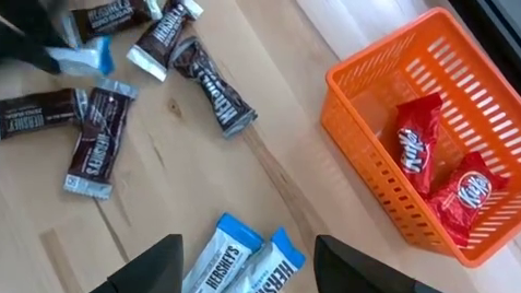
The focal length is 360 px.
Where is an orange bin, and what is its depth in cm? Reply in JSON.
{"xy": [426, 60], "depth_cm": 27.8}
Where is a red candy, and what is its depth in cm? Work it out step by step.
Pixel: (418, 113)
Opposite edges: (400, 141), (434, 145)
Apparent span = √((434 − 400)² + (145 − 141)²) = 34 px
Physical span ≈ 2.4 cm
Depth = focal length × physical span / apparent span = 360 × 2.4 / 34 = 25.4 cm
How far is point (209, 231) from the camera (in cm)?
25.6
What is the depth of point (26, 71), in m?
0.269
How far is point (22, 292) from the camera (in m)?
0.234
